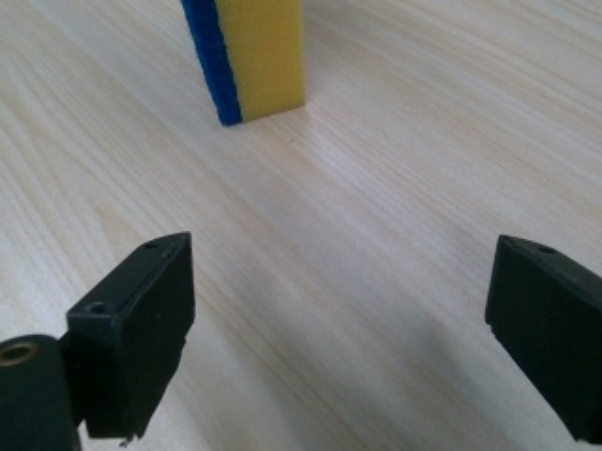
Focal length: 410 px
<question>distance camera the surface at (373, 386)
Measure in cm. Number only.</question>
<answer>11.7</answer>
<question>how much behind the surface at (386, 412) is the surface at (95, 145)
Measure in cm. Number only.</question>
<answer>4.5</answer>
<question>Estimate depth: the surface at (587, 233). Measure in cm. Number only.</question>
<answer>13.3</answer>
<question>What's the distance from my viewpoint to the surface at (328, 220), in cm? Number only.</question>
<answer>14.0</answer>
<question>For the surface at (412, 106) and the surface at (516, 391), whose distance to the camera is larger?</question>
<answer>surface at (412, 106)</answer>
